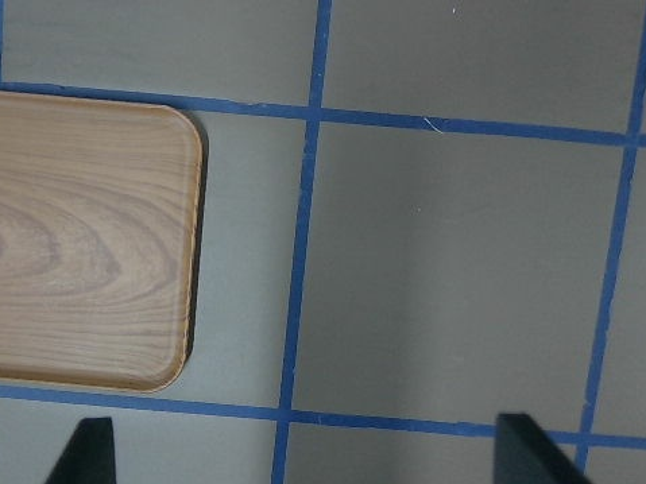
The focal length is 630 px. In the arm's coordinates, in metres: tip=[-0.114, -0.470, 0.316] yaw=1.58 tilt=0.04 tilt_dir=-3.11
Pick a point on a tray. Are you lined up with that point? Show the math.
Tray: at (6, 233)
Spot straight below the gripper: (271, 252)
Gap right in the image ≈ -0.207 m
Gap up in the image ≈ 0.020 m
Image right, in the arm's axes = (cos(yaw), sin(yaw)) = (cos(1.58), sin(1.58)) = (-0.009, 1.000)
Image up, in the arm's axes = (-sin(yaw), cos(yaw)) = (-1.000, -0.009)
Move = gap right × image right + gap up × image up = -0.207 × (-0.009, 1.000) + 0.020 × (-1.000, -0.009) = (-0.018, -0.207) m
Target = tip + move = (-0.114, -0.470) + (-0.018, -0.207) = (-0.132, -0.677) m
Length of the move = √((-0.018)² + (-0.207)²) = 0.208 m
Lined up (within 0.02 m)? 0.208 ≥ 0.02, so no
